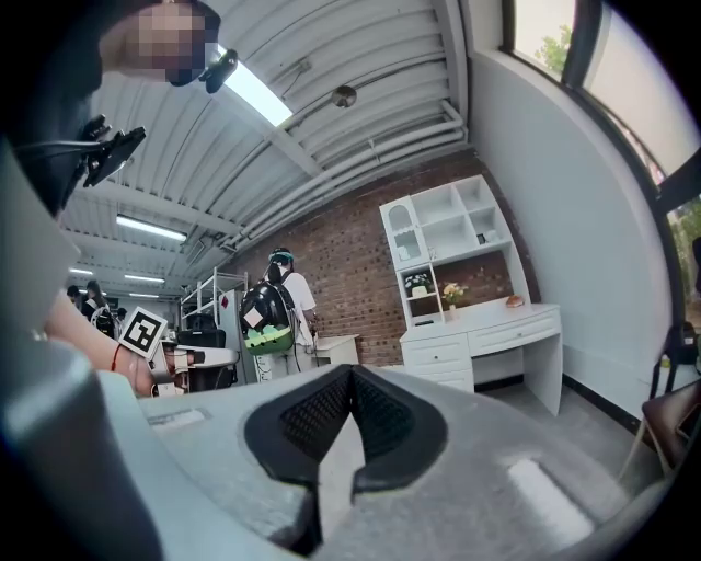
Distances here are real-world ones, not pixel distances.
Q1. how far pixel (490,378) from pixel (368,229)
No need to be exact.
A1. 198 cm

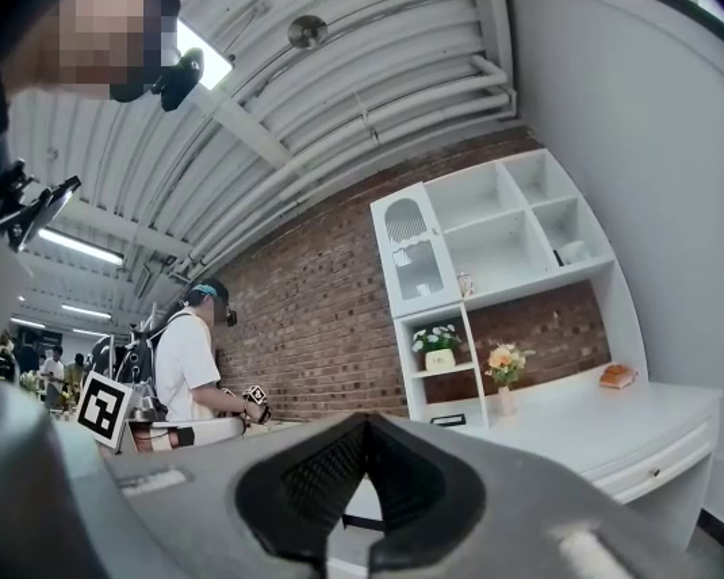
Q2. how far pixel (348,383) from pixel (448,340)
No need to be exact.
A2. 72 cm

